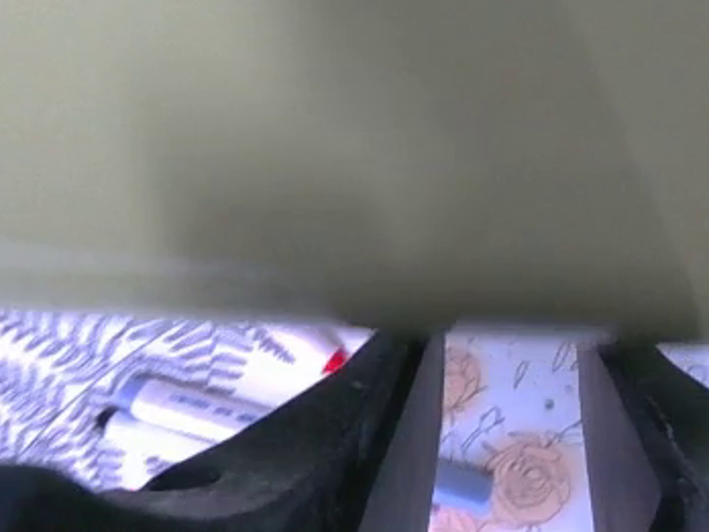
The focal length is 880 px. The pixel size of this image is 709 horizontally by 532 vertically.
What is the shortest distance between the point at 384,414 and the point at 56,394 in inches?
9.42

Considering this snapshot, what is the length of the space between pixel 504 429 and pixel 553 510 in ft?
0.097

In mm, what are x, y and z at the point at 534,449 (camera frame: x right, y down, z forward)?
(57, 57, 273)

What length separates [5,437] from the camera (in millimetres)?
325

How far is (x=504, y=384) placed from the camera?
0.274 metres

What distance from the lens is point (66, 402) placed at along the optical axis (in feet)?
1.041

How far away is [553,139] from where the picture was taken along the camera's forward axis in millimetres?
101

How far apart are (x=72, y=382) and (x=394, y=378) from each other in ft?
0.749

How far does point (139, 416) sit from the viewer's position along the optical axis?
0.303 metres

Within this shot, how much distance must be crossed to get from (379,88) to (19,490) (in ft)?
0.237

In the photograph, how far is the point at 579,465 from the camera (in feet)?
0.885

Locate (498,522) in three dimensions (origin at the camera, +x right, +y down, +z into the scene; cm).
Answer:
(4.6, 8.1, 27.9)

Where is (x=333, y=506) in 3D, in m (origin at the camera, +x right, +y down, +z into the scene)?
(-0.001, 0.021, 0.080)

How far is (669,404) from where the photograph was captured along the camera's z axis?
9.2 centimetres

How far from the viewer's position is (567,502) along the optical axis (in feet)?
0.893

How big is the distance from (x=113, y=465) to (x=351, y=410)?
23.8 cm

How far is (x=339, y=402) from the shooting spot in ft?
0.328

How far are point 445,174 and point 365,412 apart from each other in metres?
0.029
